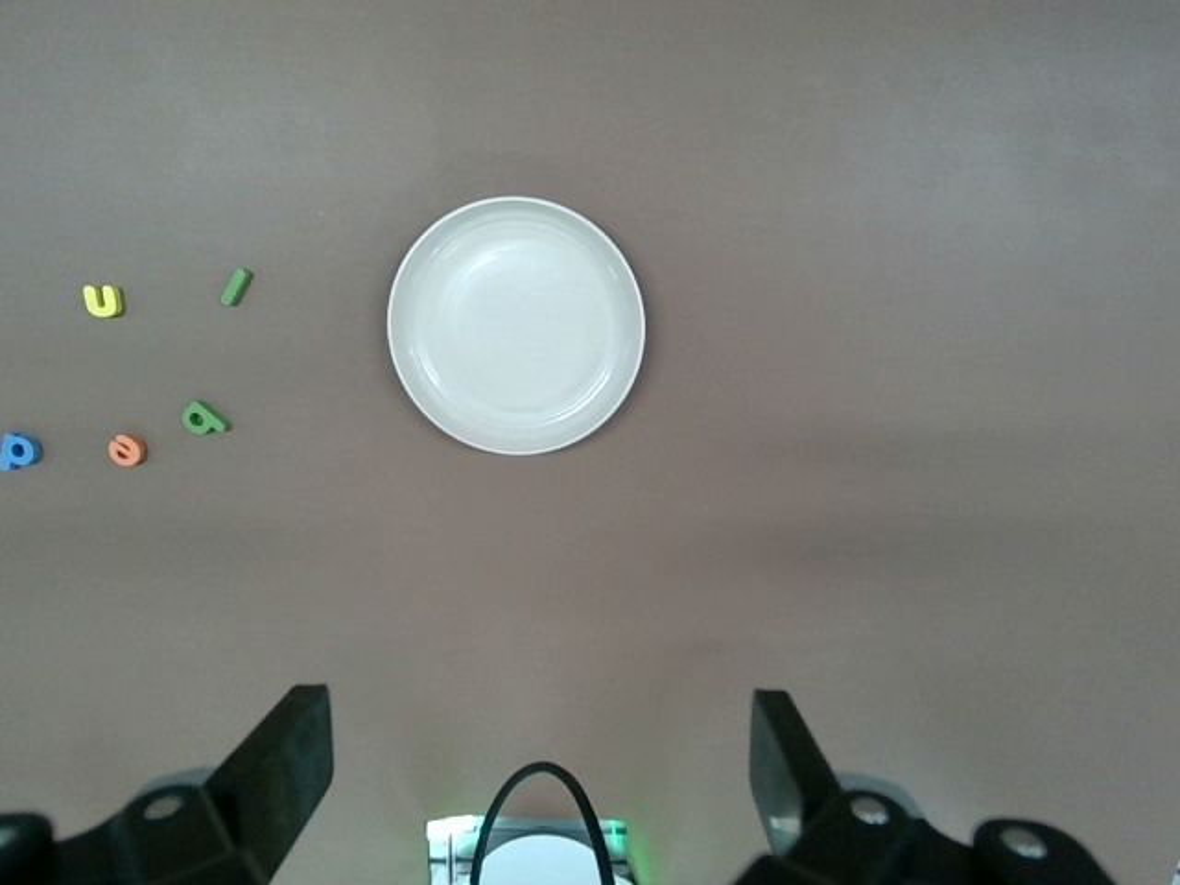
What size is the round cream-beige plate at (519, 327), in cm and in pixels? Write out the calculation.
Physical size ≈ 20.1 cm
Edge pixels: (386, 327), (646, 327)
Size in the image = 646 − 386 = 260 px
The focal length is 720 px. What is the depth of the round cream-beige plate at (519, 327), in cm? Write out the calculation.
Depth = focal length × physical size ÷ size in the image = 720 × 20.1 ÷ 260 = 55.7 cm
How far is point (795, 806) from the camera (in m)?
0.115
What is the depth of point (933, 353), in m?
0.586
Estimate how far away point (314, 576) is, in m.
0.630
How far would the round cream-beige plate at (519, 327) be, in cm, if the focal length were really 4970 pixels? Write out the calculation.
Depth = focal length × physical size ÷ size in the image = 4970 × 20.1 ÷ 260 = 384.2 cm
